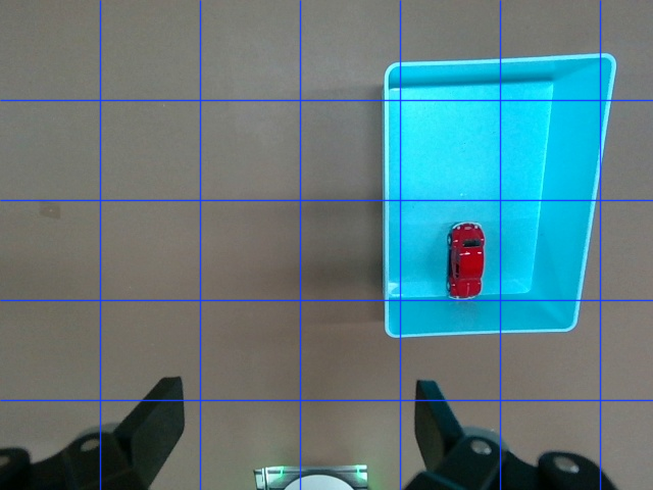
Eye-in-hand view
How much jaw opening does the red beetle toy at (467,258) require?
Around 0.047 m
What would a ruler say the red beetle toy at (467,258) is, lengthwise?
Around 0.107 m
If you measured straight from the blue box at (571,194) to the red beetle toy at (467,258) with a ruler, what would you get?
Around 0.147 m
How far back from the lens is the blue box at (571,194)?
Around 0.484 m
